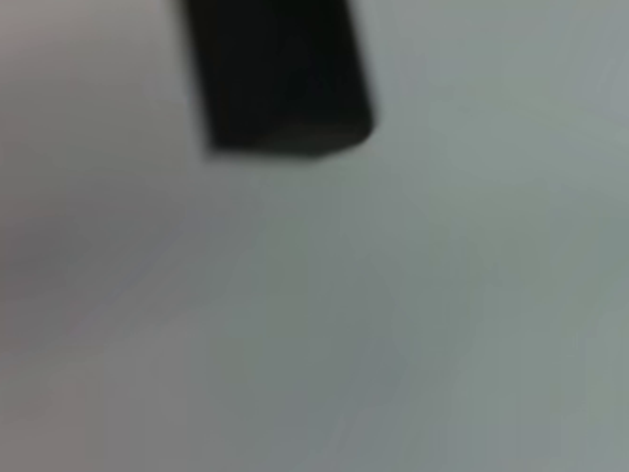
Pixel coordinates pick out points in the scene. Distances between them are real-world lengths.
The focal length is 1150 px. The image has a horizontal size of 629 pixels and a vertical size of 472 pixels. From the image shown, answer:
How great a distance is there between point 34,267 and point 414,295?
0.286 feet

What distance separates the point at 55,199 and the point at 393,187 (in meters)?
0.079

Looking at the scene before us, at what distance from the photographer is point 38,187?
0.921 ft

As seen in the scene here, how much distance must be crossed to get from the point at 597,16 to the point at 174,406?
0.450 feet

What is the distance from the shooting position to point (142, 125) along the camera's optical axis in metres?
0.285

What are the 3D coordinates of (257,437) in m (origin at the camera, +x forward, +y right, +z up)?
(0.241, -0.012, -0.042)

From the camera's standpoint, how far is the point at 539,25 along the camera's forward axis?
28.1 centimetres

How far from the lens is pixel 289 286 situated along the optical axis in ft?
0.844

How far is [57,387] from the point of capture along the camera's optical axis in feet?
0.834

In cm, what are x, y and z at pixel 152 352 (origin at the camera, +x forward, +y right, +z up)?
(25.5, -3.5, -2.6)

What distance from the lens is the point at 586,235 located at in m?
0.251

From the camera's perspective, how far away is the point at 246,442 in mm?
241

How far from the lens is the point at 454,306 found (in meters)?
0.248

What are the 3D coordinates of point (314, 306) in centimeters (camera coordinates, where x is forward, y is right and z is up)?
(25.4, 0.0, -1.6)

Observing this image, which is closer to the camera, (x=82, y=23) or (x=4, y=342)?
(x=4, y=342)

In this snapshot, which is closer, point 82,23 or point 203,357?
point 203,357

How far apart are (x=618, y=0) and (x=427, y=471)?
0.417 ft

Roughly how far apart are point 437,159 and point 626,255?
0.049 metres

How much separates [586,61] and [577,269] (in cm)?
5.6

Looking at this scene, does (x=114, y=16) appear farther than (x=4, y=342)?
Yes

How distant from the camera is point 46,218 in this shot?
276mm
